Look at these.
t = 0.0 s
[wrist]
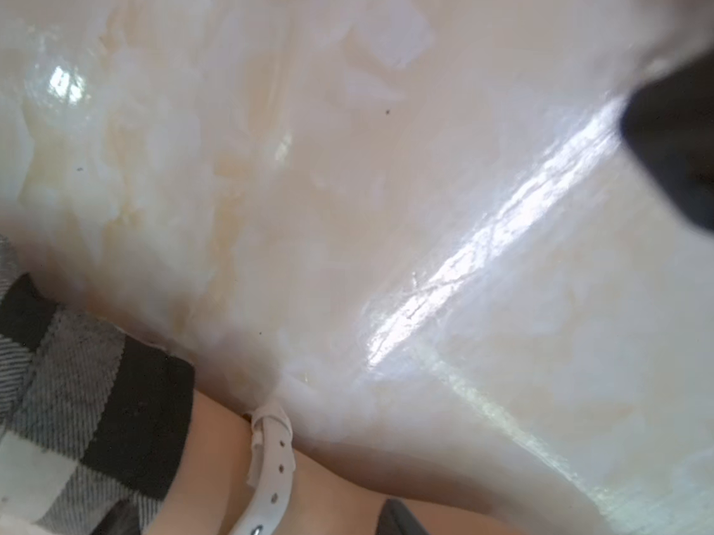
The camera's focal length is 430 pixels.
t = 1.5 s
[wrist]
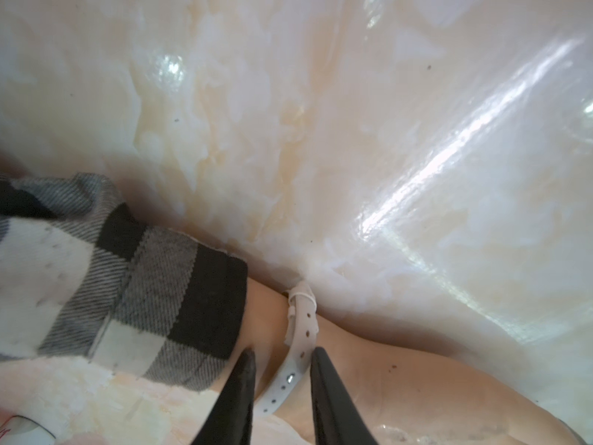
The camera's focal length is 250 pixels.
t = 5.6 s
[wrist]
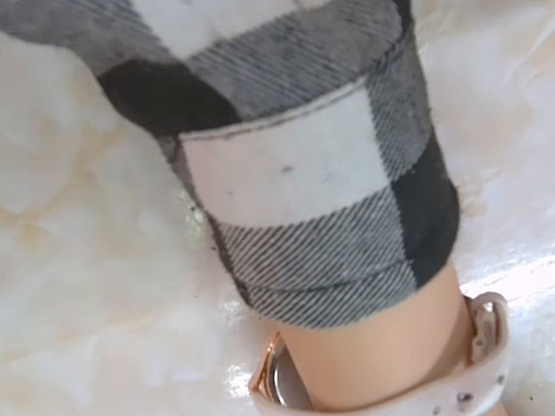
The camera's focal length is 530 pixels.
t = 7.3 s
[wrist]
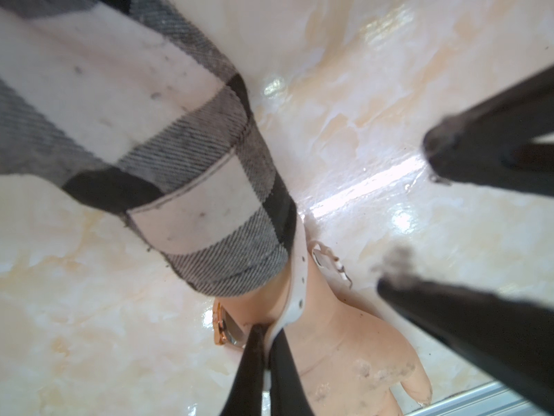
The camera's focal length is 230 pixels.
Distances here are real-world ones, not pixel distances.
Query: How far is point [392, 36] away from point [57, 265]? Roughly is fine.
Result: About 19 cm.
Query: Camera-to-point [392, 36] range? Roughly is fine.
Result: About 10 cm.
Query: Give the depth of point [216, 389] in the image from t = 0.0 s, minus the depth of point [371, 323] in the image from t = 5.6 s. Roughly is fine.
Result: 3 cm.
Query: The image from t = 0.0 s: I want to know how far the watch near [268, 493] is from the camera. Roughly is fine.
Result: About 11 cm.
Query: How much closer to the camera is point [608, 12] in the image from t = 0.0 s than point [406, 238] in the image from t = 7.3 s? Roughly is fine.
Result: 3 cm.
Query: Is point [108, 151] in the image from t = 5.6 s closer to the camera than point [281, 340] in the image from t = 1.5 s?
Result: Nope.
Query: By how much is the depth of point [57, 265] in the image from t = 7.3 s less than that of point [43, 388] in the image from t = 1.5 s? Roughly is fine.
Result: 12 cm.
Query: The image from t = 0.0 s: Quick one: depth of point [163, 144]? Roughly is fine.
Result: About 11 cm.
